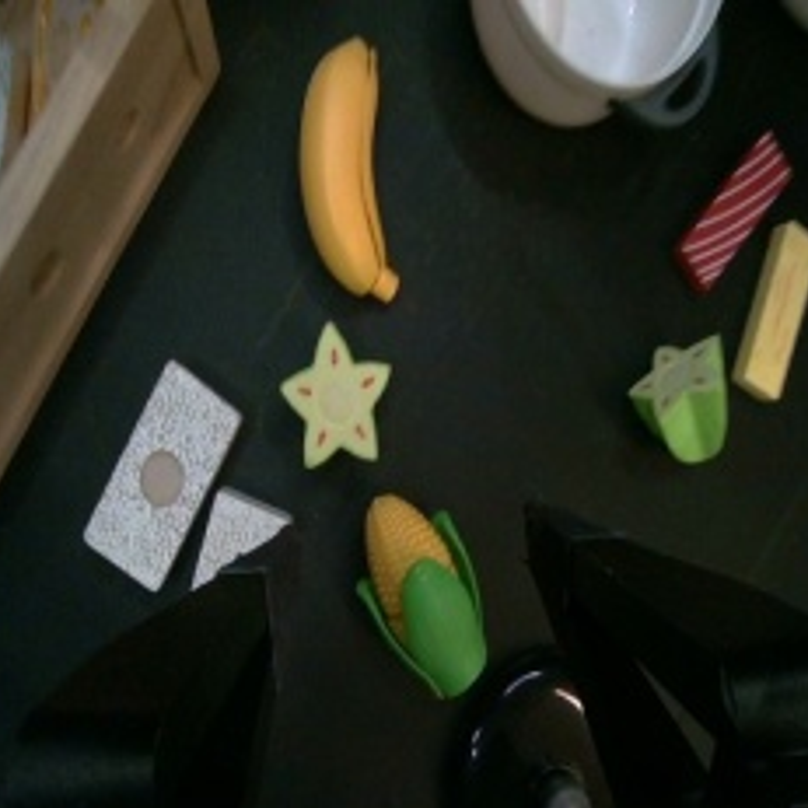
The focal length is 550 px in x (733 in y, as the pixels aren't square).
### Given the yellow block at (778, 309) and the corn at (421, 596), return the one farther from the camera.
yellow block

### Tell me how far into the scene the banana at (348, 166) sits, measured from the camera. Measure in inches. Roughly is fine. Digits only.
10

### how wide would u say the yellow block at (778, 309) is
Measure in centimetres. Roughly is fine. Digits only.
3

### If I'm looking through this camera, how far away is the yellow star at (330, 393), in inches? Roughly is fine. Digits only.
10

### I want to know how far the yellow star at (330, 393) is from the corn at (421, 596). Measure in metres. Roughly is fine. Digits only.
0.08

